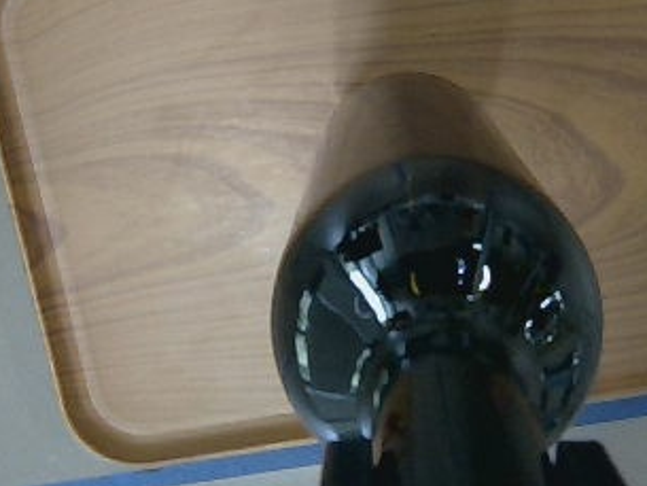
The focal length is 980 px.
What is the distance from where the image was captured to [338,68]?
396mm

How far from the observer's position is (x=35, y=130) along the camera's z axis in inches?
16.14

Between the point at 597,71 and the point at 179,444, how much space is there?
0.804ft

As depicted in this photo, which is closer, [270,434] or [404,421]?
[404,421]

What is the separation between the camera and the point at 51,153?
0.413 m

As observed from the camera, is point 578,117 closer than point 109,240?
Yes

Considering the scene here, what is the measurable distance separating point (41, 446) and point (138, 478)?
0.045 meters

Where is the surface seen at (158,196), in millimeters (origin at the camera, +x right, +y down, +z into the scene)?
(-69, -20, 417)

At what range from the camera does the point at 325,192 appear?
23.3cm

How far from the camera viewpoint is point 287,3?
38.9cm

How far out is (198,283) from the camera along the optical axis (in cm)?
42.9

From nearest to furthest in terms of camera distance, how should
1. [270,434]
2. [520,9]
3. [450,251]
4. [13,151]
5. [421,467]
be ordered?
[421,467], [450,251], [520,9], [13,151], [270,434]

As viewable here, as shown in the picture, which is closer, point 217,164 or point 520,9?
point 520,9

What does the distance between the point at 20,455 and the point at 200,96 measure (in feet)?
0.607

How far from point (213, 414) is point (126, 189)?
0.108 metres

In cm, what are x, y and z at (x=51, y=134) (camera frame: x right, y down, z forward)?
(-11.1, -4.5, 41.0)

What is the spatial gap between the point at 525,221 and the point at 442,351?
0.041 m

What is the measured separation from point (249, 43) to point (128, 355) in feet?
0.483

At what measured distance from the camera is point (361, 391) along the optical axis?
0.658 feet

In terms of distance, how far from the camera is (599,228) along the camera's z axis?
41.1 centimetres

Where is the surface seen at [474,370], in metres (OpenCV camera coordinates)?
(0.027, 0.023, 0.177)

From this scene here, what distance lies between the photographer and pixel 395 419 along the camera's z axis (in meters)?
0.171

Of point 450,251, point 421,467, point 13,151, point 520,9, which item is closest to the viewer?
point 421,467
